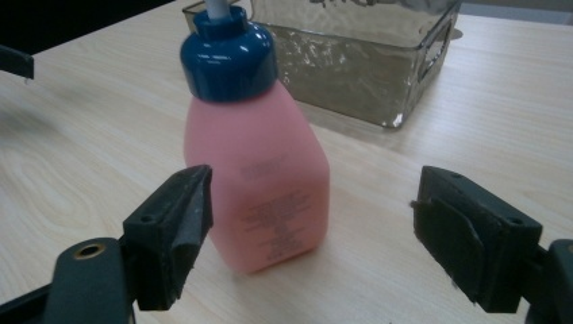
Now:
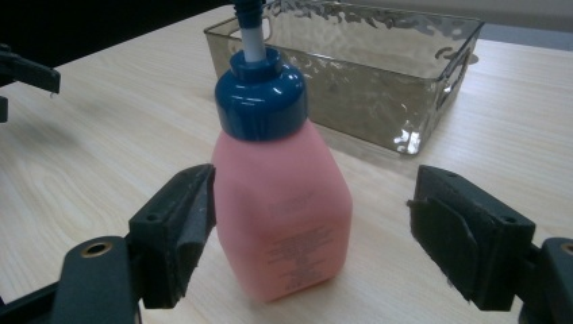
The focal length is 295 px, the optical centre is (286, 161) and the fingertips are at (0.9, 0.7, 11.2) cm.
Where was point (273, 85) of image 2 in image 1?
[239, 43]
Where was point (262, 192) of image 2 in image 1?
[234, 155]
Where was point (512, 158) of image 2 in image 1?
[494, 128]
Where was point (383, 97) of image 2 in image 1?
[363, 71]
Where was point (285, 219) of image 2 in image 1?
[259, 183]
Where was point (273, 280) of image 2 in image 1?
[253, 249]
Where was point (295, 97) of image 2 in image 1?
[262, 56]
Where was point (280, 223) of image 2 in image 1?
[254, 187]
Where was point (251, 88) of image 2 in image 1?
[216, 47]
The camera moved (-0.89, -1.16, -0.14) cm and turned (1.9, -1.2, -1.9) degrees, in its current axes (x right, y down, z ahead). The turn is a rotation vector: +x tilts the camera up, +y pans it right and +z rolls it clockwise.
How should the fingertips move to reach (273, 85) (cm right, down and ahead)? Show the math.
In image 1: (239, 43)
Lens distortion: small
Corrected for the turn = (239, 43) rotated by (-1.9, 1.2, 1.9) degrees = (250, 53)
Shift in y = 53 − 85 = -32 px
Pixels from centre = 53 − 161 = -108 px
Depth = (focal length × move down − pixels from centre × move ahead) / shift = (295 × (-1.16) − (-108) × (-0.14)) / (-32) = (-342.2 − 15.12) / (-32) = -357.32 / (-32) = 11.2 cm
Right of the camera = (x − centre x) × depth / focal length = (273 − 286) × 11.2 / 295 = -0.5 cm
Down from the camera = (y − centre y) × depth / focal length = (85 − 161) × 11.2 / 295 = -2.9 cm
Offset = (right, down, depth) − fingertips = (-0.5, -2.9, 11.2) − (0.9, 0.7, 11.2) = (-1.4, -3.6, 0.0) cm
If I closed now, would that point be between the fingertips? no
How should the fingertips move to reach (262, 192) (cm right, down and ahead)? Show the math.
In image 1: (234, 155)
Lens distortion: small
Corrected for the turn = (234, 155) rotated by (-1.9, 1.2, 1.9) degrees = (240, 163)
Shift in y = 163 − 192 = -29 px
Pixels from centre = 163 − 161 = 2 px
Depth = (focal length × move down − pixels from centre × move ahead) / shift = (295 × (-1.16) − 2 × (-0.14)) / (-29) = (-342.2 − (-0.28)) / (-29) = -341.92 / (-29) = 11.8 cm
Right of the camera = (x − centre x) × depth / focal length = (262 − 286) × 11.8 / 295 = -1.0 cm
Down from the camera = (y − centre y) × depth / focal length = (192 − 161) × 11.8 / 295 = 1.2 cm
Offset = (right, down, depth) − fingertips = (-1.0, 1.2, 11.8) − (0.9, 0.7, 11.2) = (-1.9, 0.5, 0.6) cm
If I closed now, would that point be between the fingertips? yes
